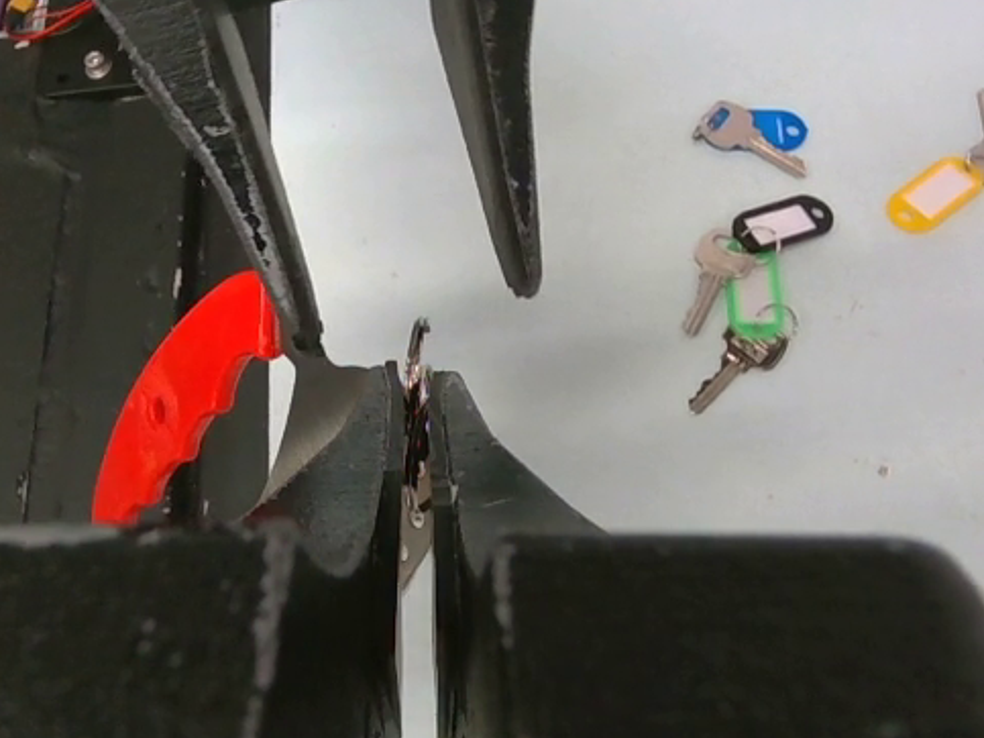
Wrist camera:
Could you estimate how far the green tag is from the camera? Give it in inches. 13.5 in
What's the actual width across the green tag? Give it in inches. 1.0 in
In this picture, how far from the camera is the yellow-tagged key? Give it in inches. 14.0 in
